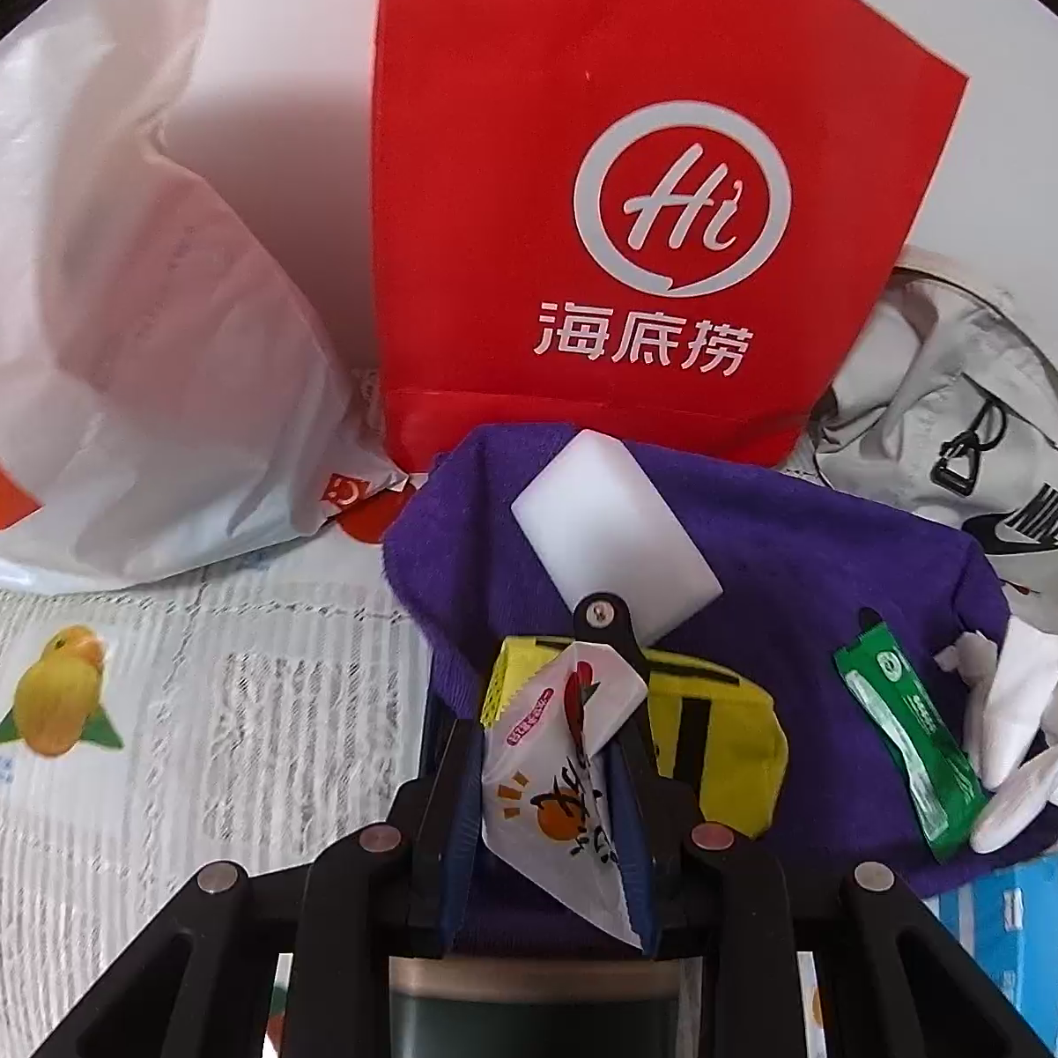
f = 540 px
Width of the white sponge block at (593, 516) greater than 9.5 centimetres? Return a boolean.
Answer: false
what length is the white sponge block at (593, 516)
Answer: 8.3 centimetres
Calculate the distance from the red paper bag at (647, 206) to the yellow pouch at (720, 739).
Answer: 19.6 centimetres
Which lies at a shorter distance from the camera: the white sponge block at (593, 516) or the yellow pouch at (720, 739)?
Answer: the yellow pouch
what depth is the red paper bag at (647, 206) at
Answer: 15.7 centimetres
